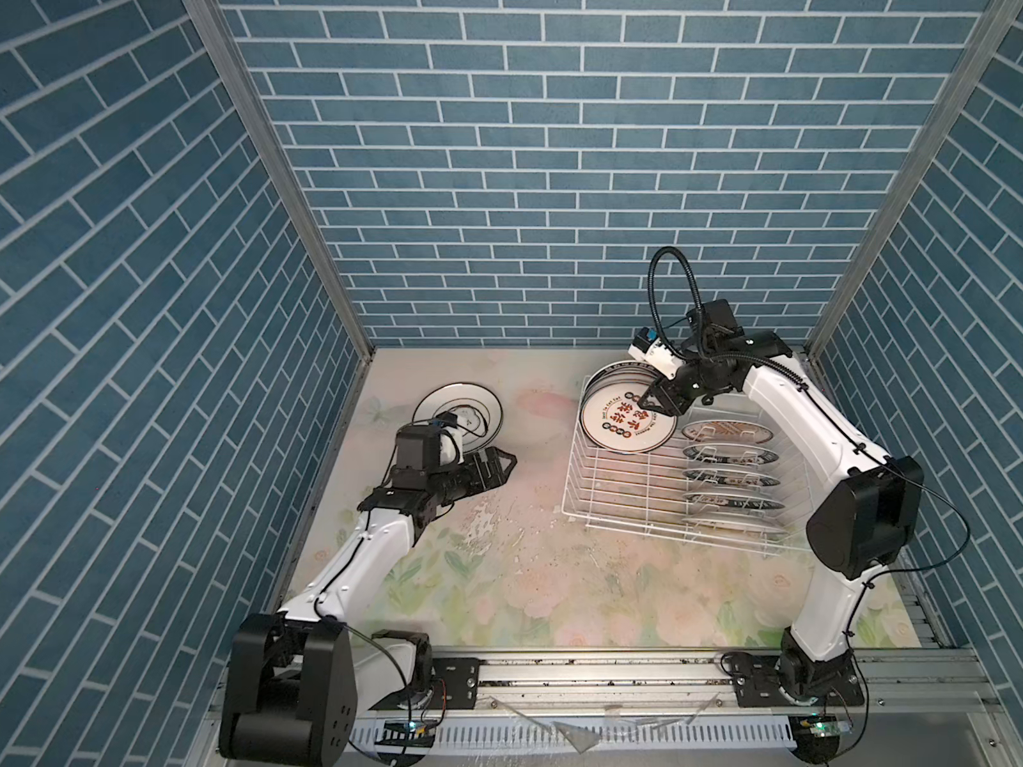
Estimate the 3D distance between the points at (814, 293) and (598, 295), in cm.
52.4
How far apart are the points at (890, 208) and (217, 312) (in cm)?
124.7
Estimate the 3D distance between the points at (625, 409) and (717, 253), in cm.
41.9
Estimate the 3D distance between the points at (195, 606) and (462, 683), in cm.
41.7
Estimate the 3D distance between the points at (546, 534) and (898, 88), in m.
1.01
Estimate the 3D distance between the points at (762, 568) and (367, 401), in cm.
93.6
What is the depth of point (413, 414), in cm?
105.5
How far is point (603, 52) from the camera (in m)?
0.76
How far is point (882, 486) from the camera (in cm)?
53.2
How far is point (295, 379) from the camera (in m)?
0.95
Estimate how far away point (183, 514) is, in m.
0.68
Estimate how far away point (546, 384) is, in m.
1.16
